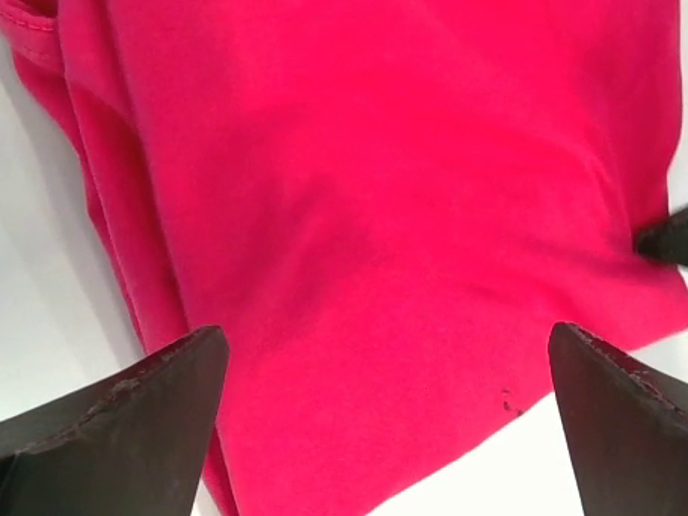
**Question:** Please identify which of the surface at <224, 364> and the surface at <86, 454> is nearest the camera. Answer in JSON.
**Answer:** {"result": "surface at <86, 454>"}

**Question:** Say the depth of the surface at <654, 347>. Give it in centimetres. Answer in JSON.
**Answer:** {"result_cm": 35.7}

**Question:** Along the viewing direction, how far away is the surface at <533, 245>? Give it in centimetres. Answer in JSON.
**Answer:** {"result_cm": 25.7}

